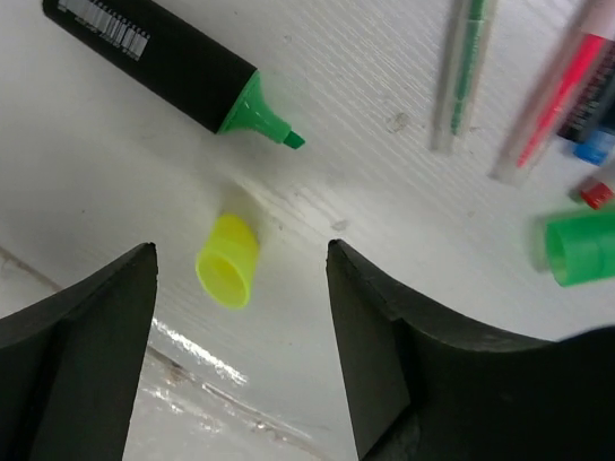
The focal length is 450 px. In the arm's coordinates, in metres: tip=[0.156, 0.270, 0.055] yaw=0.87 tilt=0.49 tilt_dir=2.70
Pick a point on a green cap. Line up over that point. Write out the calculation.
Green cap: pixel (580, 243)
Spot straight below the gripper: (256, 206)
Offset right in the picture ~ 0.118 m
Offset up in the picture ~ -0.005 m
Picture right, in the arm's axes = (cos(yaw), sin(yaw)) = (cos(0.87), sin(0.87)) = (0.645, 0.764)
Picture up, in the arm's axes = (-sin(yaw), cos(yaw)) = (-0.764, 0.645)
Move = offset right * picture right + offset up * picture up = 0.118 * (0.645, 0.764) + (-0.005) * (-0.764, 0.645) = (0.080, 0.087) m
Goal = tip + move = (0.156, 0.270) + (0.080, 0.087) = (0.236, 0.357) m
Distance to move = sqrt(0.080**2 + 0.087**2) = 0.118 m
Lined up already (within 0.02 m)? 0.118 >= 0.02, so no
